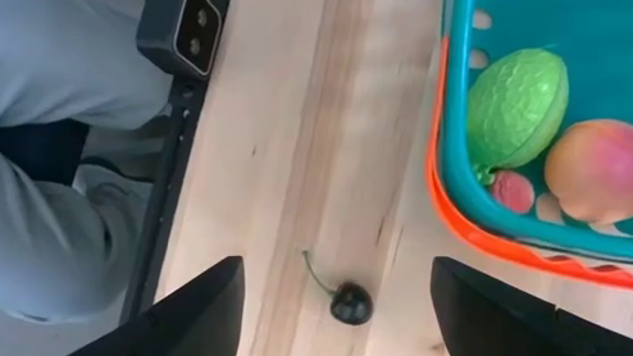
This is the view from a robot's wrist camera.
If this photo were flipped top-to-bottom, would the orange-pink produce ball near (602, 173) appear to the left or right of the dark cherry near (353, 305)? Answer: Right.
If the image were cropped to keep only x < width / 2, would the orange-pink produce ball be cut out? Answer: Yes.
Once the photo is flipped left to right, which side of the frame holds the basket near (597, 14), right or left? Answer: Left.
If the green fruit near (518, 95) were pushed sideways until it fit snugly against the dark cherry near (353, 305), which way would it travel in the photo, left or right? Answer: Left.
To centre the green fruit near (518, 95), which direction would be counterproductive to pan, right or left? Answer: Left.
